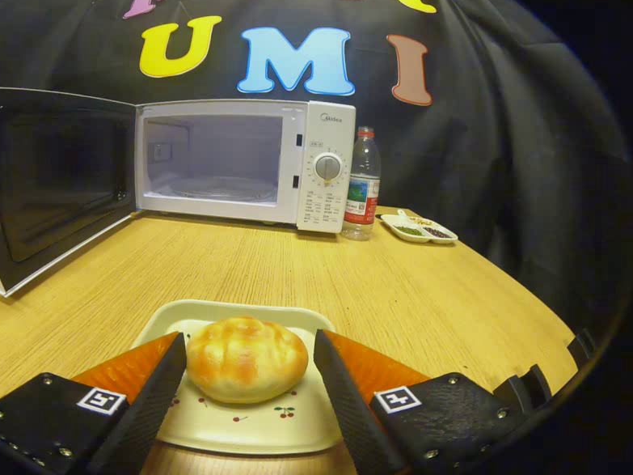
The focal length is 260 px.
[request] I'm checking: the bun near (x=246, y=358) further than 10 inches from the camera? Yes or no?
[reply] No
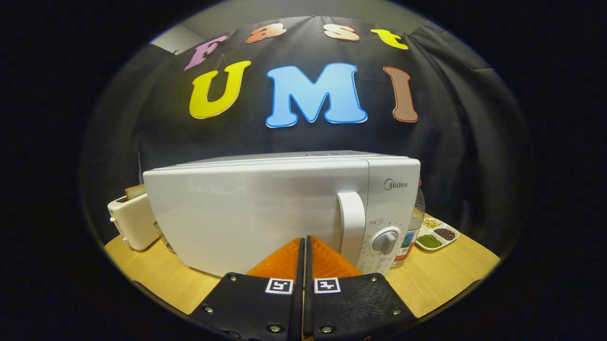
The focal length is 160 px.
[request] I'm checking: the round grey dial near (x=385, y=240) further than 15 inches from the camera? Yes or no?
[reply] No
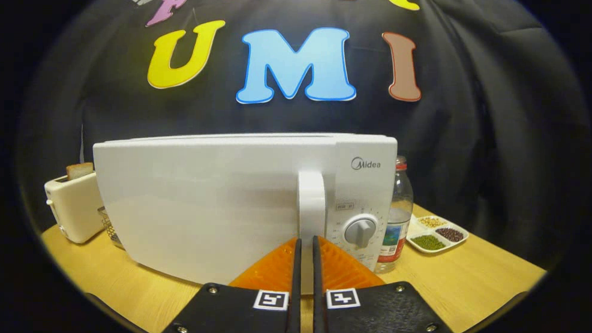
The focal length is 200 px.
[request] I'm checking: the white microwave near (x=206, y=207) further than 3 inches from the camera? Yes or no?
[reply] Yes
